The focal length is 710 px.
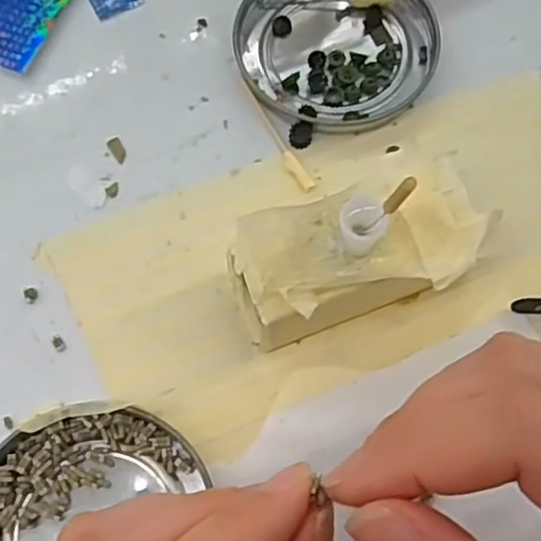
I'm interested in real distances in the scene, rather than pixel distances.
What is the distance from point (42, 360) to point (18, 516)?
0.052 meters

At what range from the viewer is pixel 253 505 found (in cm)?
14.6

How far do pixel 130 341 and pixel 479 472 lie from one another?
14.9 cm

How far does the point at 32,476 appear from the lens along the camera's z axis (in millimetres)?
231

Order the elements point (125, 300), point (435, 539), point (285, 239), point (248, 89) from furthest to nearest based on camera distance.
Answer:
1. point (248, 89)
2. point (125, 300)
3. point (285, 239)
4. point (435, 539)

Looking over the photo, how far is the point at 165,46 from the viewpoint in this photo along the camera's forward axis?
11.62 inches

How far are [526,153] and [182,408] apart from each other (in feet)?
0.528

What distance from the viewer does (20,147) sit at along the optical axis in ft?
0.920

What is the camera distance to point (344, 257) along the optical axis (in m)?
0.224

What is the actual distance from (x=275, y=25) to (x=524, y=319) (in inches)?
6.04

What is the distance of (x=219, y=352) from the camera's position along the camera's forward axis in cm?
24.9

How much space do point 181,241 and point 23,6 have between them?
0.125 meters

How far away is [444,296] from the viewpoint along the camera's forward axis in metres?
0.251

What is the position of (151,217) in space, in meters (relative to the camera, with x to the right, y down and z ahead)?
(-0.044, -0.019, 0.267)

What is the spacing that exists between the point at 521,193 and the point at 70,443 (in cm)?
18.5

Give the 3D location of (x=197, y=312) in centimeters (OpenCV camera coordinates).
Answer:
(-2.6, 1.5, 25.4)

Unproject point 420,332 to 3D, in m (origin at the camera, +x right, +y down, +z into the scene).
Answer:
(0.053, 0.022, 0.248)

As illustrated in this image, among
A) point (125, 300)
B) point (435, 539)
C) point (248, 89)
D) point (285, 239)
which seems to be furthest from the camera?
point (248, 89)

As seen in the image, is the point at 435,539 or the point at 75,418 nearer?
the point at 435,539

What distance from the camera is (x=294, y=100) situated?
283 millimetres

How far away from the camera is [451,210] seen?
0.749 ft

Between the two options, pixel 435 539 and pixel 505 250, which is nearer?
pixel 435 539
